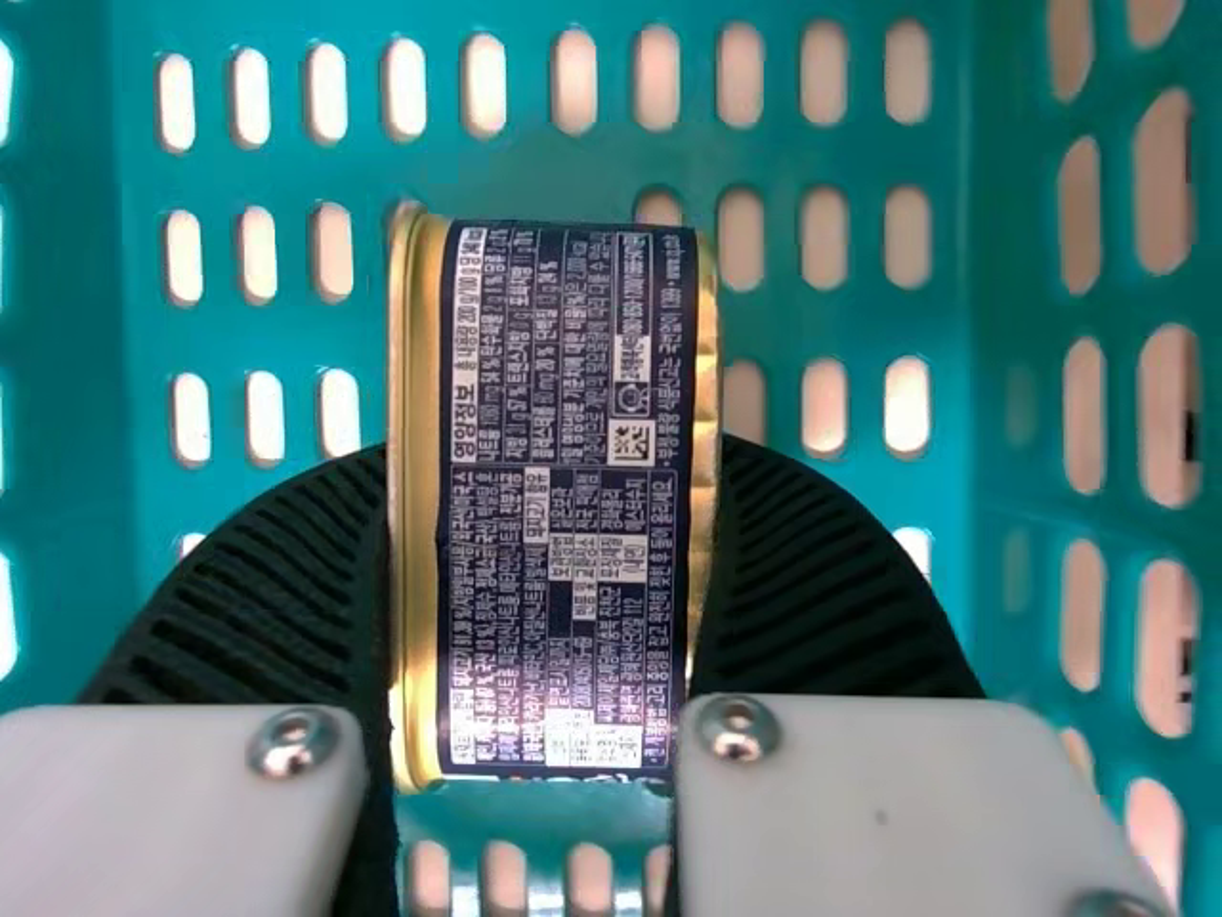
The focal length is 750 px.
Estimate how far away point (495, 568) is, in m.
0.107
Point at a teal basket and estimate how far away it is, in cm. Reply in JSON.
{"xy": [990, 354], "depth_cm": 15.6}
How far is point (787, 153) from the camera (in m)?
0.164
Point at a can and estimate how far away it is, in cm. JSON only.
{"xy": [554, 438], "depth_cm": 10.7}
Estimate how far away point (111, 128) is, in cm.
16.7
